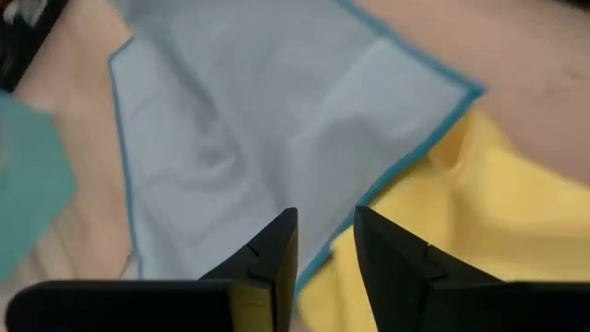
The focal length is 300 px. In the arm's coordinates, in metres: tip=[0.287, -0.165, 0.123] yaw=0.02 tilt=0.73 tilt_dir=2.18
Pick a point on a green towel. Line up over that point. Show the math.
Green towel: at (38, 183)
Spot straight below the gripper: (387, 226)
Error right in the image ≈ -0.425 m
Error up in the image ≈ 0.058 m
Image right, in the arm's axes = (cos(yaw), sin(yaw)) = (cos(0.02), sin(0.02)) = (1.000, 0.020)
Image up, in the arm's axes = (-sin(yaw), cos(yaw)) = (-0.020, 1.000)
Move = error right × image right + error up × image up = -0.425 × (1.000, 0.020) + 0.058 × (-0.020, 1.000) = (-0.426, 0.050) m
Goal = tip + move = (0.287, -0.165) + (-0.426, 0.050) = (-0.139, -0.115) m
Length of the move = √((-0.426)² + 0.050²) = 0.429 m
Lined up already (within 0.02 m)? 0.429 ≥ 0.02, so no
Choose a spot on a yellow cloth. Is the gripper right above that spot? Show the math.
Yellow cloth: at (490, 207)
Spot straight below the gripper: (387, 226)
Error right in the image ≈ 0.064 m
Error up in the image ≈ 0.009 m
Image right, in the arm's axes = (cos(yaw), sin(yaw)) = (cos(0.02), sin(0.02)) = (1.000, 0.020)
Image up, in the arm's axes = (-sin(yaw), cos(yaw)) = (-0.020, 1.000)
Move = error right × image right + error up × image up = 0.064 × (1.000, 0.020) + 0.009 × (-0.020, 1.000) = (0.064, 0.010) m
Goal = tip + move = (0.287, -0.165) + (0.064, 0.010) = (0.351, -0.155) m
Length of the move = √(0.064² + 0.010²) = 0.065 m
Lined up (within 0.02 m)? 0.065 ≥ 0.02, so no
